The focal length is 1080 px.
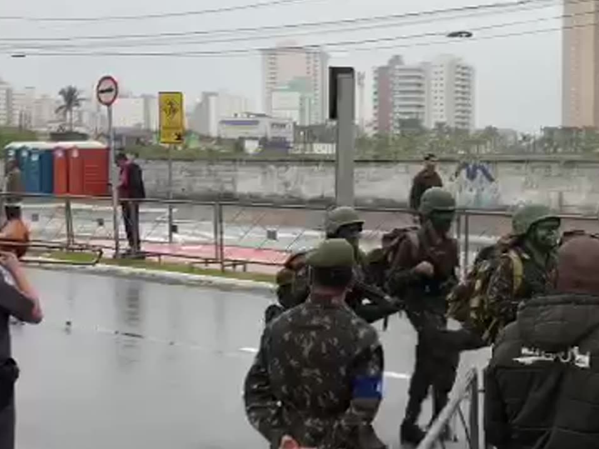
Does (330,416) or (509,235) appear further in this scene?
(509,235)

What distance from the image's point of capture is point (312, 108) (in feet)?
200

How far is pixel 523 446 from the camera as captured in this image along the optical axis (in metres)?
3.44

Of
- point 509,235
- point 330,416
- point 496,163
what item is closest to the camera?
point 330,416

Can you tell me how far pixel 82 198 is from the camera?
2034 cm

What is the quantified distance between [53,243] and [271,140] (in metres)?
35.8

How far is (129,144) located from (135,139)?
5.32 meters

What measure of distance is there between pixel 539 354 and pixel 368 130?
166 ft

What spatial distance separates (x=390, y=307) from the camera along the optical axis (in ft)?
21.4

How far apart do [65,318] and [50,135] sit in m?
39.0

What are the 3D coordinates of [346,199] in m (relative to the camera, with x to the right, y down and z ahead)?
(0.48, -0.26, 11.10)

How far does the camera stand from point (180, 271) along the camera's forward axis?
1707 centimetres

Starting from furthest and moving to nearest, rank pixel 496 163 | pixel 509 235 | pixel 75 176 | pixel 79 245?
pixel 75 176 > pixel 496 163 > pixel 79 245 > pixel 509 235

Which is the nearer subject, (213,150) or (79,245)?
(79,245)

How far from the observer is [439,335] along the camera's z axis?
7.17m

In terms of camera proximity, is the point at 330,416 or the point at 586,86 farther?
the point at 586,86

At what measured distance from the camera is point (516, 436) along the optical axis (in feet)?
11.3

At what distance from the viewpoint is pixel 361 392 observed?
12.4 feet

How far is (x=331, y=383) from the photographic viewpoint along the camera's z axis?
377 cm

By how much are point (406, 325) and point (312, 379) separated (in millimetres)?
8630

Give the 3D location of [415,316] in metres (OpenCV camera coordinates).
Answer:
(0.78, 0.62, 7.23)

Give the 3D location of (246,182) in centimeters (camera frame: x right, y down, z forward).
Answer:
(-169, -135, 3426)

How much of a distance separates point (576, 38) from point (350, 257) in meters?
54.2
